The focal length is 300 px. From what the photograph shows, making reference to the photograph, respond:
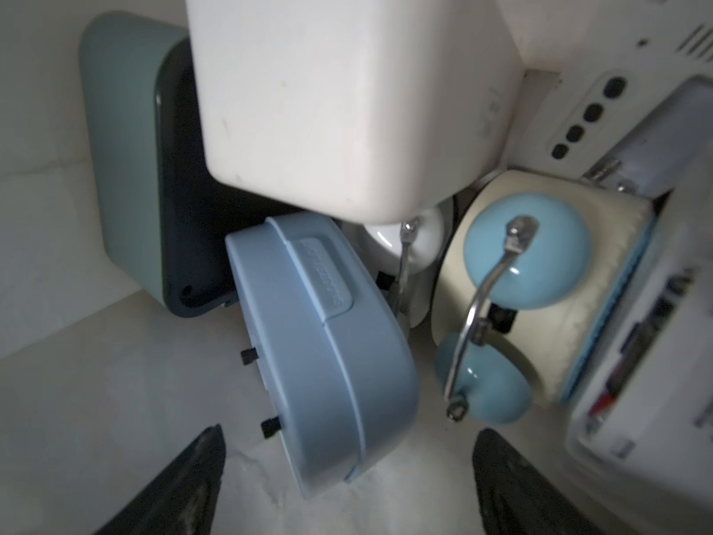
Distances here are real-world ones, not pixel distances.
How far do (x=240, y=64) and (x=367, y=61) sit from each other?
0.105 ft

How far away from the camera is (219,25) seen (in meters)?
0.067

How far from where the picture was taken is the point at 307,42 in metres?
0.059

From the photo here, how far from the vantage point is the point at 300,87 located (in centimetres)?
6.3

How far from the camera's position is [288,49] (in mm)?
61

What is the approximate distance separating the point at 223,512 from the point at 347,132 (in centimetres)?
23.1

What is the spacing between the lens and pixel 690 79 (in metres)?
0.098

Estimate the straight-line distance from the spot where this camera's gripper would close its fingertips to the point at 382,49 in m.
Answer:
0.097

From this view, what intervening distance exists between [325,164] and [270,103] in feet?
0.062

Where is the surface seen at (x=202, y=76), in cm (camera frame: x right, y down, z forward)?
(-3.9, -4.5, 7.4)

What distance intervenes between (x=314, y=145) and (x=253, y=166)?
2.0 centimetres

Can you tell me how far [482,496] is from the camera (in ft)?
0.295

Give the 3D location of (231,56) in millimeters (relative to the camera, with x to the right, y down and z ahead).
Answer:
(-29, -45, 68)

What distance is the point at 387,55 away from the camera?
2.16 inches

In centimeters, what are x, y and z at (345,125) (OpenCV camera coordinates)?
(-0.2, -2.7, 6.1)

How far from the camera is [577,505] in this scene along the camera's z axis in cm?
14.7

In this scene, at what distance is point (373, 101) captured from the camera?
0.188 feet

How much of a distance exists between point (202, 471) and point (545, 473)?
160 mm

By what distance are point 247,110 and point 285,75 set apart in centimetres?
1.4

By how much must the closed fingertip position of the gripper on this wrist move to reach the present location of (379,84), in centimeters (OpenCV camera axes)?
(0.7, -8.3, -3.8)
